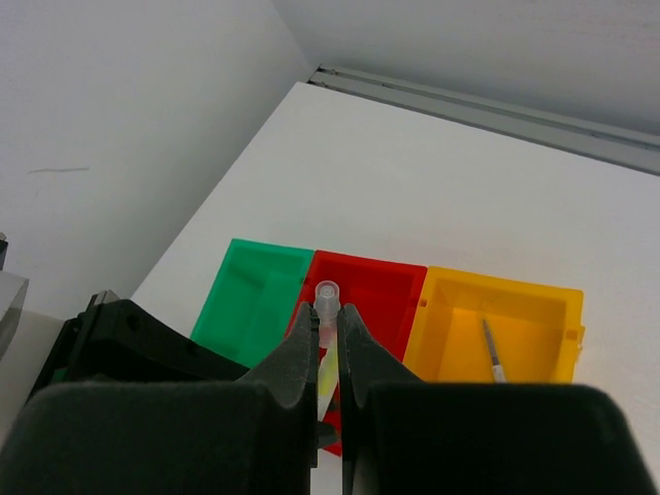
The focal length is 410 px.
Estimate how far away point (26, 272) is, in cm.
62.7
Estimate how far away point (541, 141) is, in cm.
46.1
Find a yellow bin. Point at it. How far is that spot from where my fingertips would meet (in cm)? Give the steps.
Where the fingertips would meet: pixel (329, 314), depth ≈ 14.9 cm
Yellow bin: pixel (537, 330), depth ≈ 36.0 cm
Ahead = object depth - fingertip depth = 36.0 - 14.9 = 21.1 cm
Right of the fingertips ≈ 18.3 cm
Down from the fingertips ≈ 4.8 cm
Total distance = √(ahead² + right² + down²) = √(21.1² + 18.3² + 4.8²) = 28.3 cm
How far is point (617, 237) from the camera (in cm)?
36.9
